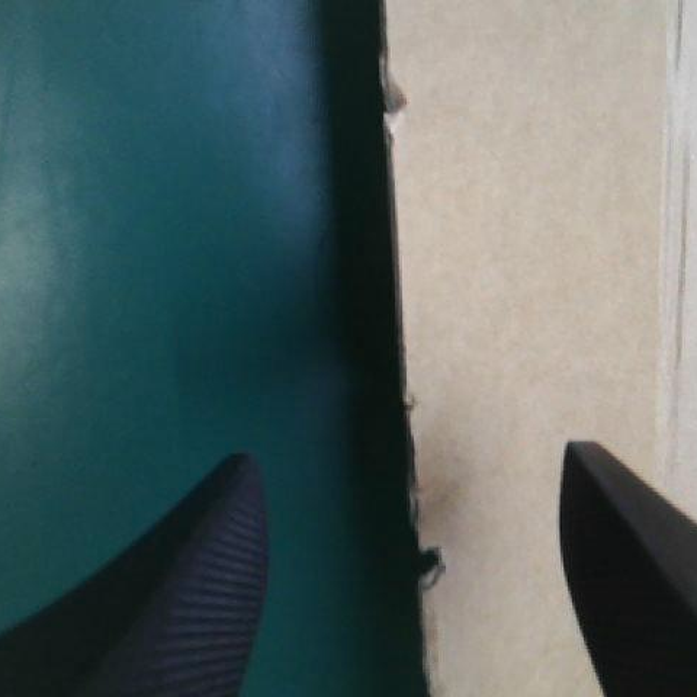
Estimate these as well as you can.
the teal-green cover at column 119, row 289 from gripper fingertips: 9 centimeters
